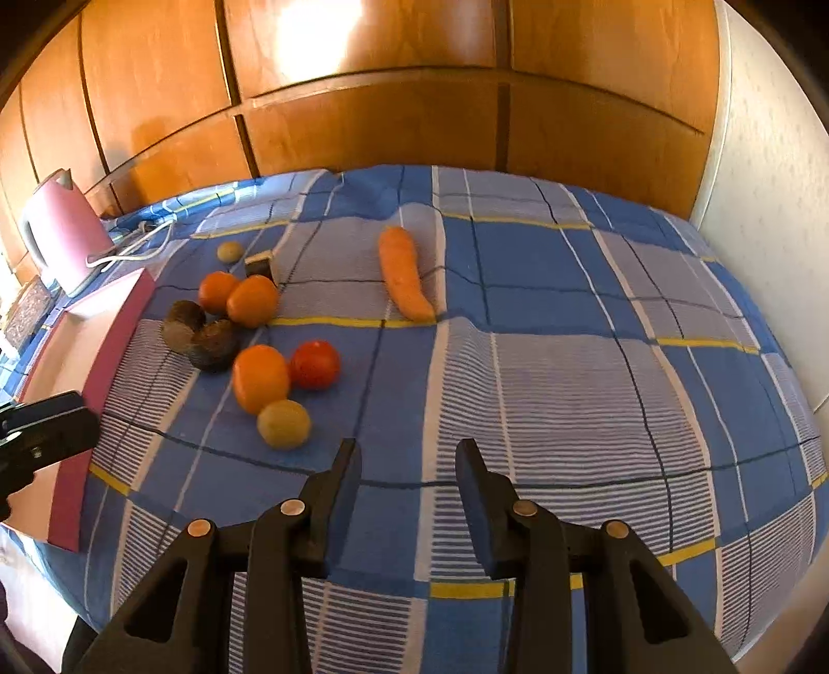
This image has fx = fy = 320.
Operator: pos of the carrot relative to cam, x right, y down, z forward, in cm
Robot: -0.3, -6.2, 22.1
